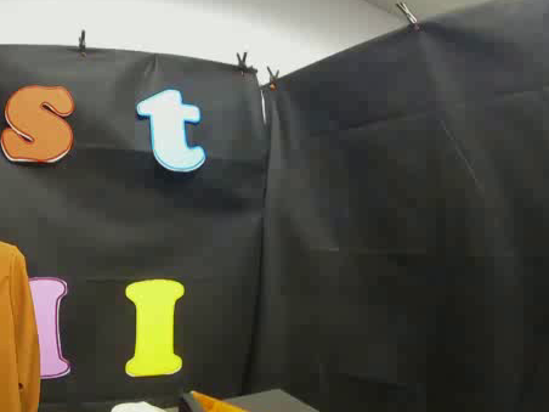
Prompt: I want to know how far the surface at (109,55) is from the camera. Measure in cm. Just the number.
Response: 104.0

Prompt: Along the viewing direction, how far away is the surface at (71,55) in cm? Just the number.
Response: 96.5

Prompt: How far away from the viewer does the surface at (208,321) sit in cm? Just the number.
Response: 109.8

